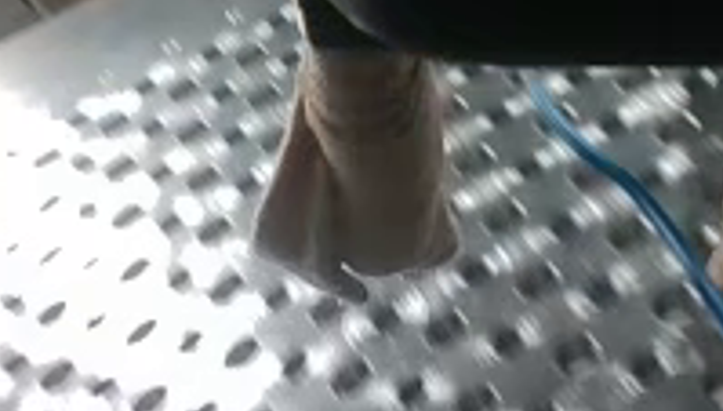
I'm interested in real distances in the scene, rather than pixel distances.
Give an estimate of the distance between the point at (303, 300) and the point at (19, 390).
roughly 2.6 inches
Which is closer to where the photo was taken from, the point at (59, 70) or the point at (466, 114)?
the point at (466, 114)
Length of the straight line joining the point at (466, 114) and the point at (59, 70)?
roughly 5.7 inches
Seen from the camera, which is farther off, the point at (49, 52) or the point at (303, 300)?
the point at (49, 52)
